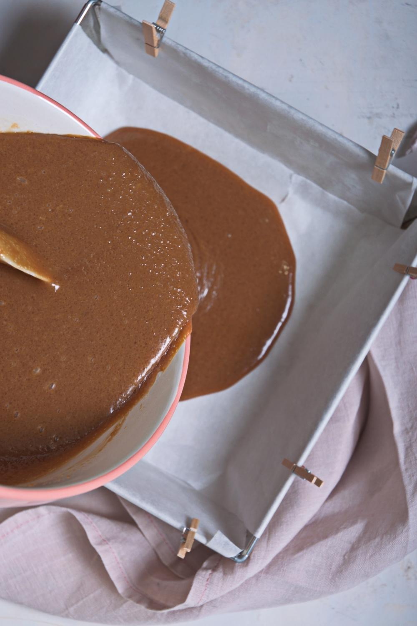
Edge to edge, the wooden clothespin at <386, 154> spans 9 millimeters.
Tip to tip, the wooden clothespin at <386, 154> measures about 34 millimeters.
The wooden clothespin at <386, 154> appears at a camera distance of 501 millimeters.
